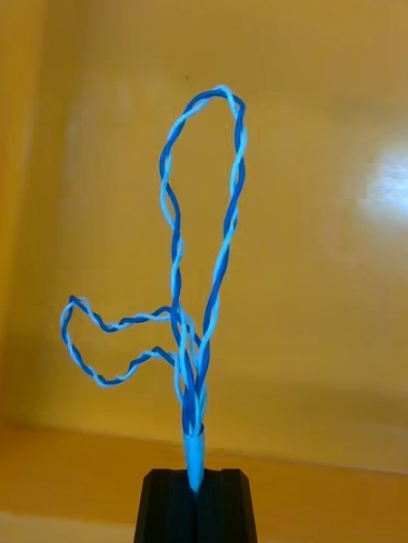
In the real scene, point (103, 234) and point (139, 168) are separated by 4.0 cm, point to point.
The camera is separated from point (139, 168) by 22.9 cm.
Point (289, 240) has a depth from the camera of 24.1 cm.
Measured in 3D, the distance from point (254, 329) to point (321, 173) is 9.3 cm.
